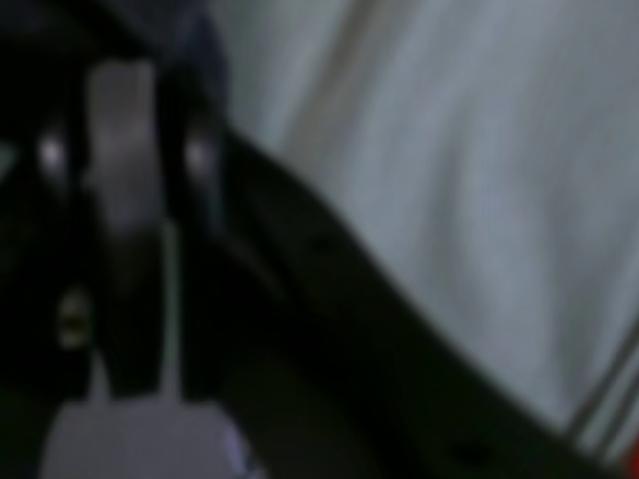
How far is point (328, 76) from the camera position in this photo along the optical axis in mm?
211

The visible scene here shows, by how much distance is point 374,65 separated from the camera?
214 millimetres

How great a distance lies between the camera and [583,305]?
24.2 centimetres

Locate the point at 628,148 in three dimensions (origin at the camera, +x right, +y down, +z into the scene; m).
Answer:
(0.082, -0.026, 0.237)

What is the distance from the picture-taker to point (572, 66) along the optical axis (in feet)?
0.750

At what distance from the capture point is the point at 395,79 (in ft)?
0.710

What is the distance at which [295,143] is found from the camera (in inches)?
8.34

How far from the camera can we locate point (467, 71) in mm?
221

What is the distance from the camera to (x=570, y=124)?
0.232 metres

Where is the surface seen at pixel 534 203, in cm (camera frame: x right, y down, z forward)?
(5.7, -1.1, 23.3)

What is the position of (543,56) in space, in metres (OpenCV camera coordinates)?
(0.058, -0.050, 0.226)

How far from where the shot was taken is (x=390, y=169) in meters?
0.220
